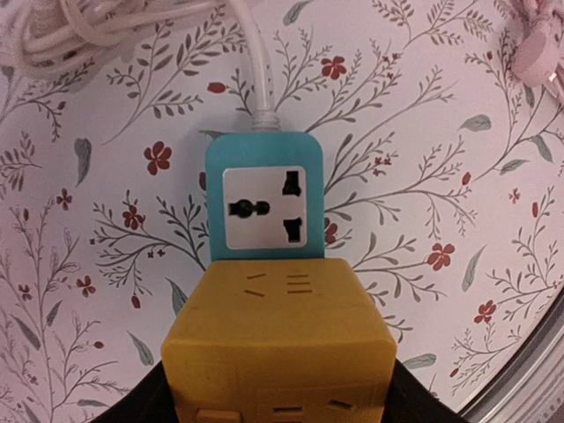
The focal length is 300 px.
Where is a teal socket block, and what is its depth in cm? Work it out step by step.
Location: (294, 150)
Opposite edges: (207, 197), (322, 195)
Apparent size = √((322 − 207)² + (197 − 195)²) = 115 px
True size ≈ 4.7 cm
Distance = focal length × true size / apparent size = 300 × 4.7 / 115 = 12.3 cm
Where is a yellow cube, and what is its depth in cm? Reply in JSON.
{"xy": [277, 341], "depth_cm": 6.5}
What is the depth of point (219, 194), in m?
0.121
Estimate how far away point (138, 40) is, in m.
0.141
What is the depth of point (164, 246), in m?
0.154
